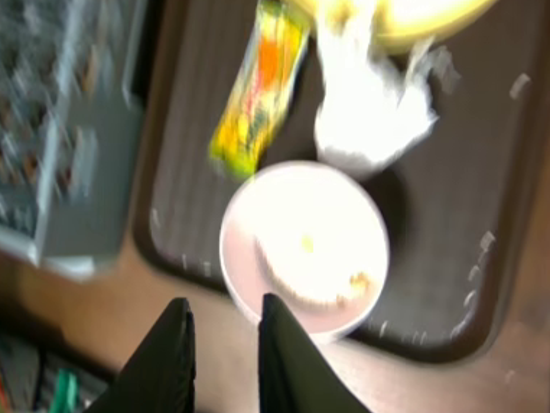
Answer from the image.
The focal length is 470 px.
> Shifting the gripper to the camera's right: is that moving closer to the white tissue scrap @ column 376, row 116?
yes
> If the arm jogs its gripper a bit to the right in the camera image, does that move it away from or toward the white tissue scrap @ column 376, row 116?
toward
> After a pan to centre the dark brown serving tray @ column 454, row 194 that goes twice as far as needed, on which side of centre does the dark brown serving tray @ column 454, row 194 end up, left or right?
left
